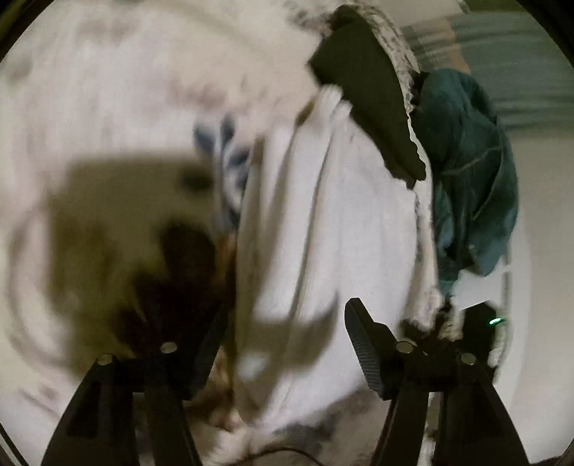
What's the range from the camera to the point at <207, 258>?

approximately 15.3 cm

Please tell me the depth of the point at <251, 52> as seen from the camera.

approximately 18.6 cm

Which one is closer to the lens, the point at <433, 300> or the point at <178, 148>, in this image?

the point at <178, 148>

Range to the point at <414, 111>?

approximately 56.6 cm

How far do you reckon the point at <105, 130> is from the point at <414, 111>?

approximately 75.0 cm

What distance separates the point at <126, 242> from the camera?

approximately 11.6 cm

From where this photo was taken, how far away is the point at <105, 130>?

approximately 10.4 cm

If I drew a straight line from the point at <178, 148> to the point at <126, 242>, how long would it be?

approximately 7.2 cm

